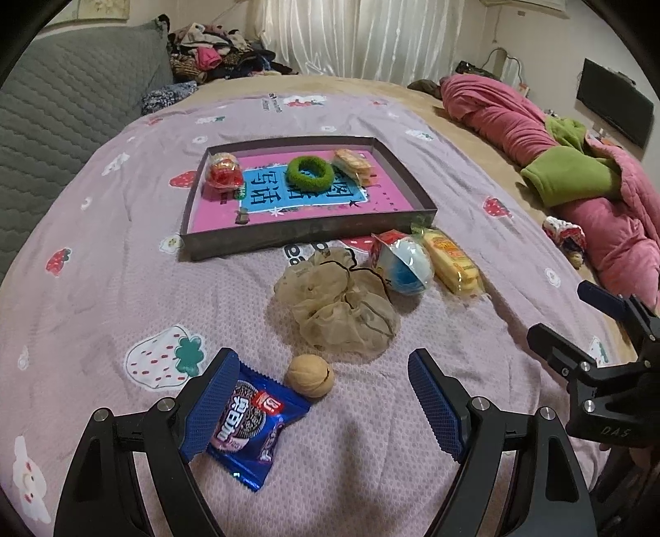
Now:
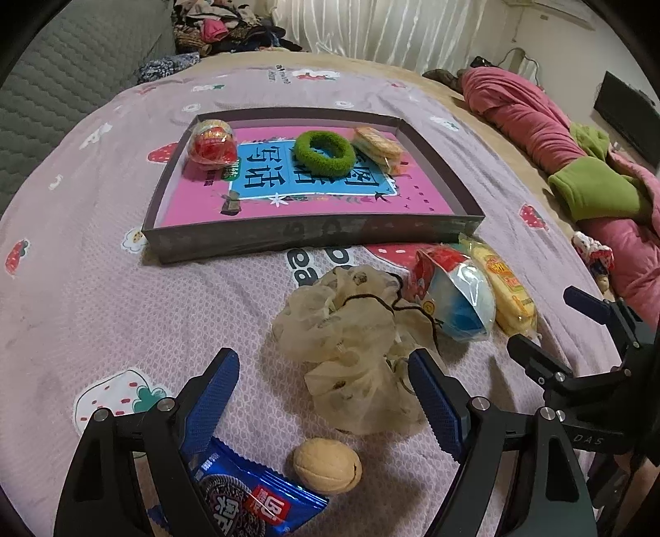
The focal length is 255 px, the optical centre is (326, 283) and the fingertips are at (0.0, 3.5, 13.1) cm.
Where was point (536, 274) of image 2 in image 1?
[493, 252]
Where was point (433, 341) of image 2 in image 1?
[385, 295]
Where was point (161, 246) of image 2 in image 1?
[194, 246]
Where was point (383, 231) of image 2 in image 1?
[355, 228]
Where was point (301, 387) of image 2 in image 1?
[294, 328]
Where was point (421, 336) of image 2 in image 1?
[374, 289]
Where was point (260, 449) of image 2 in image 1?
[266, 369]
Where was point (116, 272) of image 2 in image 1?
[157, 266]
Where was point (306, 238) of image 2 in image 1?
[297, 236]
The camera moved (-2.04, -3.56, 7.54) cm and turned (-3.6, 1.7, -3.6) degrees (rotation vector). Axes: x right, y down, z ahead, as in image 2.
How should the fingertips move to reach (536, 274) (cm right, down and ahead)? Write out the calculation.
Same point in image 1: (493, 252)
Lens distortion: too large to triangulate
Depth by eye ≈ 21.4 cm
Right of the camera ≈ 23.6 cm
Down from the camera ≈ -1.0 cm
Offset = (right, down, depth) - fingertips = (23.6, -1.0, 21.4) - (0.0, 3.5, 13.1) = (23.6, -4.5, 8.3) cm
If I closed now, would that point be between the fingertips? no
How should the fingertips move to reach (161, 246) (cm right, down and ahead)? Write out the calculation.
Same point in image 1: (194, 246)
Lens distortion: large, but it mostly cancels out here
Corrected for the turn = (194, 246) rotated by (3.6, -1.7, 3.6) degrees = (186, 220)
Disparity in y = 220 - 246 = -26 px
Pixels from centre = 220 - 283 = -63 px
Depth = (focal length · move down - pixels from centre · move ahead) / disparity = (255 · (-3.56) - (-63) · 7.54) / (-26) = (-907.8 - (-475.02)) / (-26) = -432.78 / (-26) = 16.6 cm
Right of the camera ≈ -12.7 cm
Down from the camera ≈ -2.9 cm
Offset = (right, down, depth) - fingertips = (-12.7, -2.9, 16.6) - (0.0, 3.5, 13.1) = (-12.7, -6.4, 3.5) cm
If I closed now, would that point be between the fingertips? no
